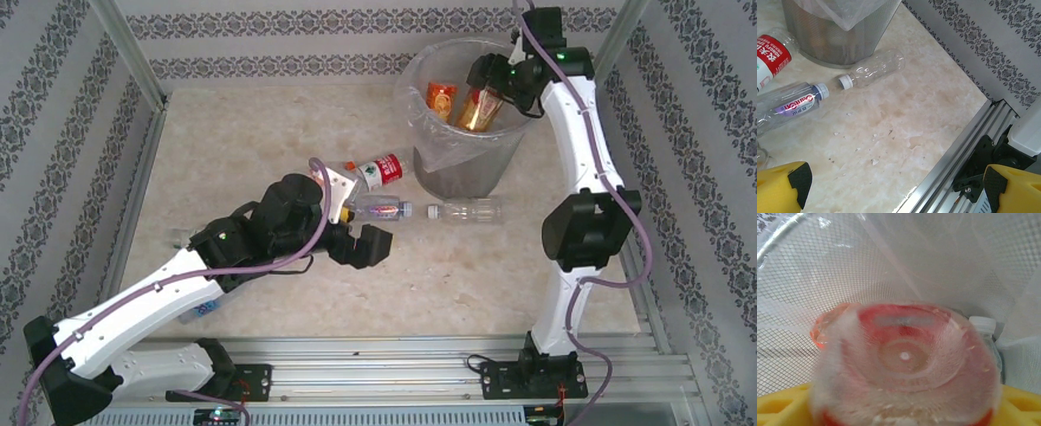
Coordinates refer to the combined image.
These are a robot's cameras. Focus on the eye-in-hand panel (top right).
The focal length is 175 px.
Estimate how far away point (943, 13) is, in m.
0.651
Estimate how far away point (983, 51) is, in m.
0.620
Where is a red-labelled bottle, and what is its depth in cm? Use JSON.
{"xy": [772, 55], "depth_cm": 31.1}
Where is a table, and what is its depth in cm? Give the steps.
Position in the image: (903, 124)
Edges: (835, 90), (921, 180)
Size in the image = sqrt((921 - 835)^2 + (180 - 90)^2) = 124 px
True size ≈ 27.9 cm
Depth = focal length * true size / size in the image = 175 * 27.9 / 124 = 39.4 cm
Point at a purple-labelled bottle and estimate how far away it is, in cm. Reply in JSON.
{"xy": [793, 107], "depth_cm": 29.3}
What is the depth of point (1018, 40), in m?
0.535
